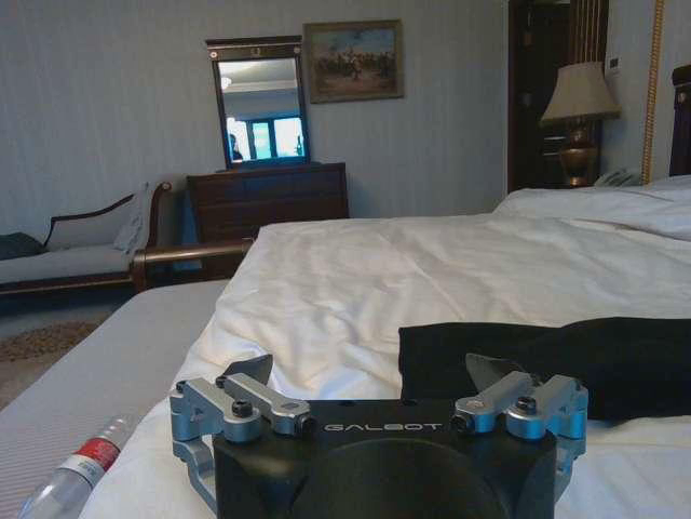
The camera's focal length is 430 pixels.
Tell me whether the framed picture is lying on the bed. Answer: No, the framed picture is hanging on the wall.
camera to pixel [442, 201] distance pls
Measure in feet. Answer in JSON. Answer: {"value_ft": 12.8}
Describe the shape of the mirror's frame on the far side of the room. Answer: Upright rectangle
how far away is pixel [313, 390] from the camera in this shot
Measure in feet. Answer in JSON. Answer: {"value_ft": 1.5}
Along the optical axis, what's the offset from pixel [159, 226] to pixel [423, 93], in feet? Answer in JSON. Answer: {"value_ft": 2.4}
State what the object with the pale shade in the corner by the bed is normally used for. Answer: It is a lamp, used for lighting the room.
The clothes at pixel [563, 361] — depth, in feet? Answer in JSON. Answer: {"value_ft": 1.3}
